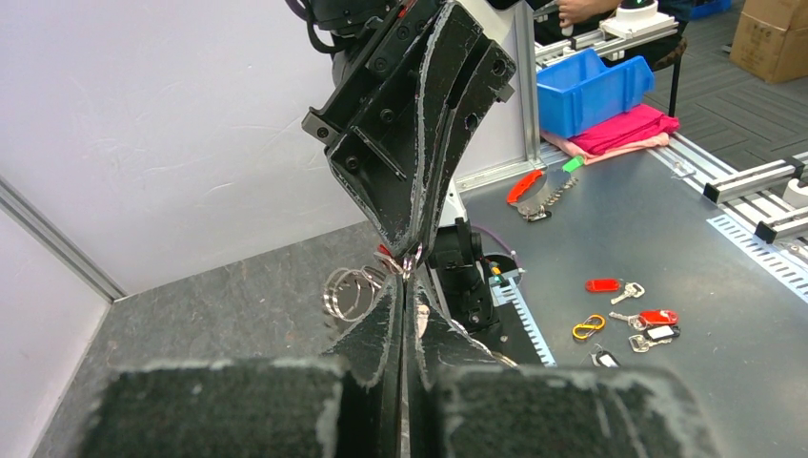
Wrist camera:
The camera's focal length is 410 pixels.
For moving the blue bin located at [590, 91] to the red tag located at [604, 285], state the direction in the image: up or down. Format: JSON Answer: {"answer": "down"}
Is the blue bin located at [590, 91] wider than a width of 400 millimeters? Format: JSON Answer: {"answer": false}
Right or left: which way would the red tag located at [604, 285] need to move to be horizontally centred in the frame? Format: JSON Answer: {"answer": "left"}
Would moving the blue bin located at [590, 91] left or right bring it to the horizontal centre of the image? Format: JSON Answer: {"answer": "left"}
